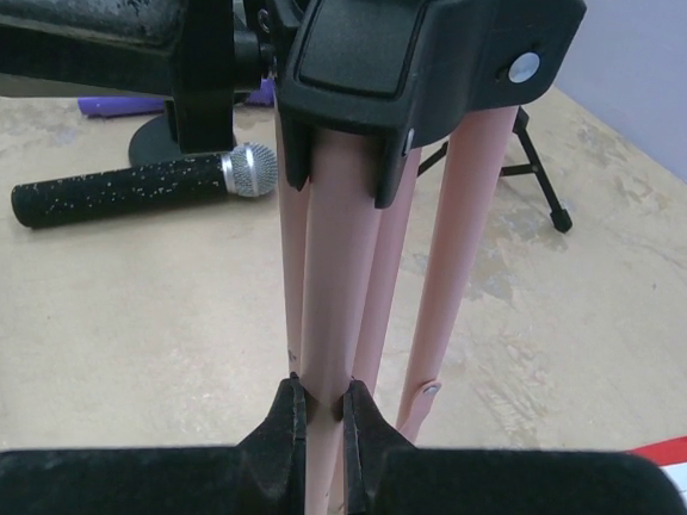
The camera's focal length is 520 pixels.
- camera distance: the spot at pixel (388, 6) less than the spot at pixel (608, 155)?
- Yes.
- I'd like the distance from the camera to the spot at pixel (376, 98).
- Around 8.0 cm.
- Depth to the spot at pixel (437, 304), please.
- Around 16.6 cm.
